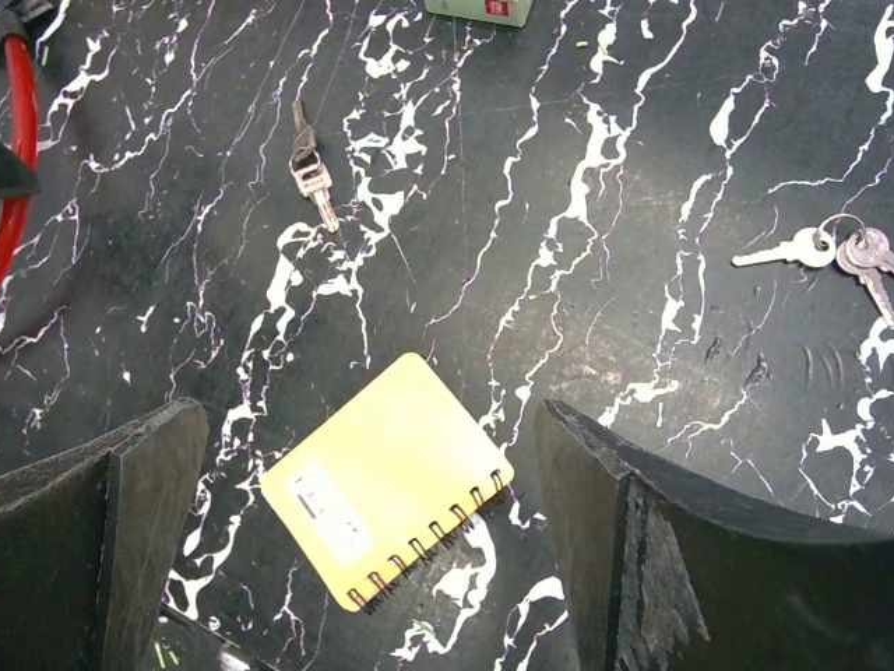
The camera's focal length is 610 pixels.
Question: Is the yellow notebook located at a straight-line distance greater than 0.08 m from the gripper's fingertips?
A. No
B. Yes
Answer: B

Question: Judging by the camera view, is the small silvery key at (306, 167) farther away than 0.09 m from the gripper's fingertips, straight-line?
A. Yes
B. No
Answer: A

